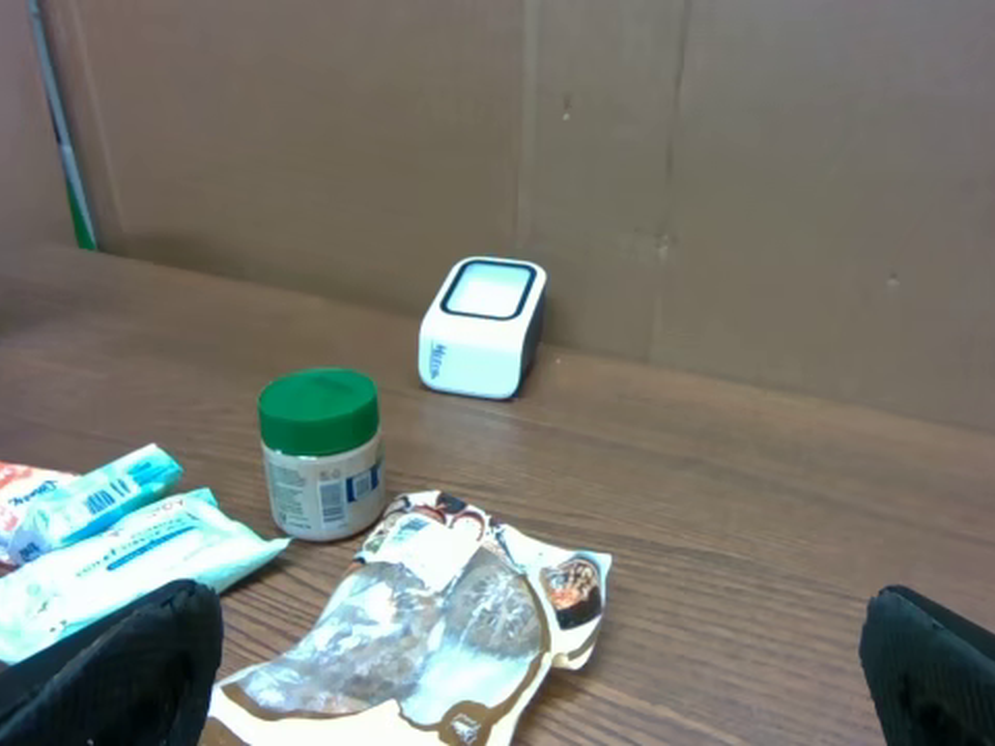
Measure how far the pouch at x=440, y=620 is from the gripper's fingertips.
roughly 23.4cm

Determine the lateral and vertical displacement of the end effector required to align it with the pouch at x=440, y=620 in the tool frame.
left 4.9cm, then down 16.2cm

